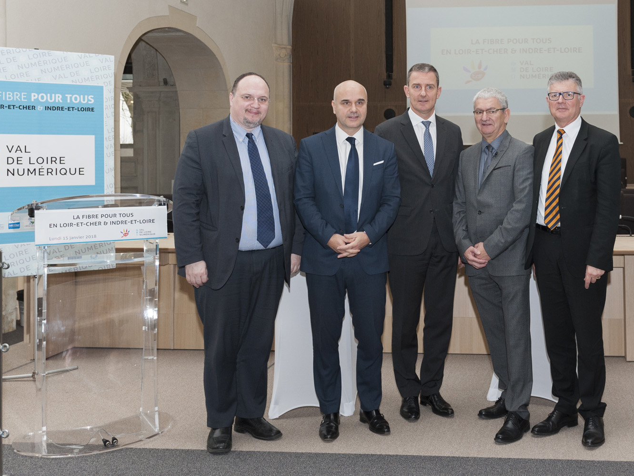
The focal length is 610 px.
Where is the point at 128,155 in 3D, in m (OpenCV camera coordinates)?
(-4.10, -1.79, 13.17)

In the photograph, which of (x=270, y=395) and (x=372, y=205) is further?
(x=270, y=395)

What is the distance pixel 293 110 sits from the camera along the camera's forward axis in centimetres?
1180

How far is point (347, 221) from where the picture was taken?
296 centimetres

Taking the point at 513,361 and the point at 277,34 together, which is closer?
the point at 513,361

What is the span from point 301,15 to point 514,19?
13.3 feet

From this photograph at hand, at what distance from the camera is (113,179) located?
3.20m

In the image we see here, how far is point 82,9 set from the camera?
6.08 meters

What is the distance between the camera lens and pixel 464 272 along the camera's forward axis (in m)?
4.31

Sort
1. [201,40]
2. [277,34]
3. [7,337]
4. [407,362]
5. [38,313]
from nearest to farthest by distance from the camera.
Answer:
1. [38,313]
2. [407,362]
3. [7,337]
4. [201,40]
5. [277,34]

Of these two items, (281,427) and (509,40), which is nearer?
(281,427)

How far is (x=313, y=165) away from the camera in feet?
9.73

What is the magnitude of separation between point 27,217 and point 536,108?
329 inches

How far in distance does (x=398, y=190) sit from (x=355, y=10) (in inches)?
372

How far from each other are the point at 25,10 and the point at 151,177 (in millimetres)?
7515

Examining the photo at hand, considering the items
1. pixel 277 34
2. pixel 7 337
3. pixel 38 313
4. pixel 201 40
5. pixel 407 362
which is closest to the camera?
pixel 38 313

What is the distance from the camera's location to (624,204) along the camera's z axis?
7.14m

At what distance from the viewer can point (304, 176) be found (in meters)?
2.95

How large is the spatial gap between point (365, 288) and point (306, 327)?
0.49m

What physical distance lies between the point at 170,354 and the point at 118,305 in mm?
1749

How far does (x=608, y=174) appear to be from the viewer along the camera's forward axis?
9.07ft

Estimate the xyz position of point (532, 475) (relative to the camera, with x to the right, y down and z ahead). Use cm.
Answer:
(90, 99, 254)

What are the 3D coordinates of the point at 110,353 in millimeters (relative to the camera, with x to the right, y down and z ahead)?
(-1004, 559, 2937)
